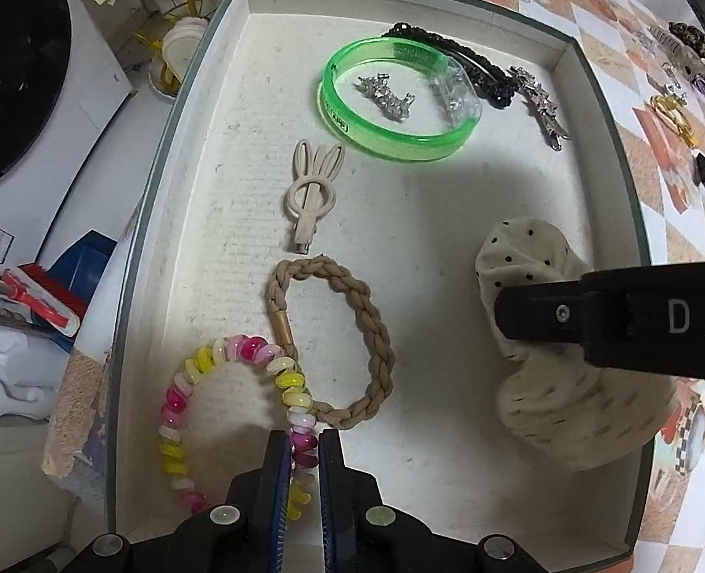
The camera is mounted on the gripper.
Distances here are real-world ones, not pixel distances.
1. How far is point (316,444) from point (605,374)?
Point (316,444) and point (605,374) are 104 millimetres apart.
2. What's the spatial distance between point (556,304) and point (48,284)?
The real-world distance between point (556,304) and point (48,284) is approximately 776 millimetres.
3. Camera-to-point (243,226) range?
The camera is separated from point (243,226) by 149 millimetres.
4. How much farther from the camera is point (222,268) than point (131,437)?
Relative to point (131,437), point (222,268) is further back by 39 millimetres.
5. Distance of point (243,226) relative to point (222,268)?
The vector from point (222,268) to point (243,226) has a length of 19 millimetres.
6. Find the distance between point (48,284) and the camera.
From the viewpoint of this photo, point (48,284) is 554 millimetres away.
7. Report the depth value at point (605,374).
The z-distance from the camera to point (605,374) is 106 millimetres.
